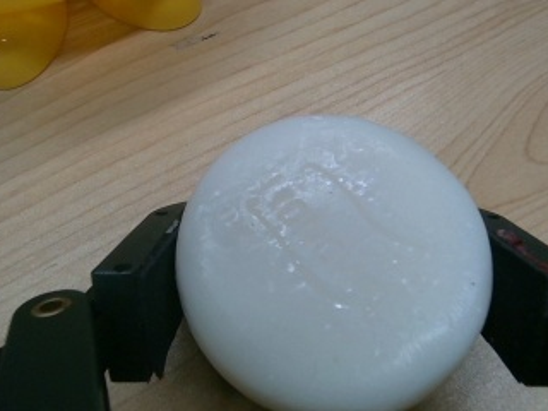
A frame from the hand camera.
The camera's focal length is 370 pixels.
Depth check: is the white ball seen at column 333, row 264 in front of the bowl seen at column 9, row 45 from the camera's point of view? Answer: yes
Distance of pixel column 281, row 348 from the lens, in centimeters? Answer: approx. 6.4 cm
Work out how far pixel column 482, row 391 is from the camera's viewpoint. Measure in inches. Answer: approx. 3.6 in
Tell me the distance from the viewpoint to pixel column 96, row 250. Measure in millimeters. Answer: approx. 109 mm
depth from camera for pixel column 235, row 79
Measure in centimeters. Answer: approx. 13.6 cm
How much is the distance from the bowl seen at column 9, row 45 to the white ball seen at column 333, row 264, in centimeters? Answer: approx. 13.2 cm
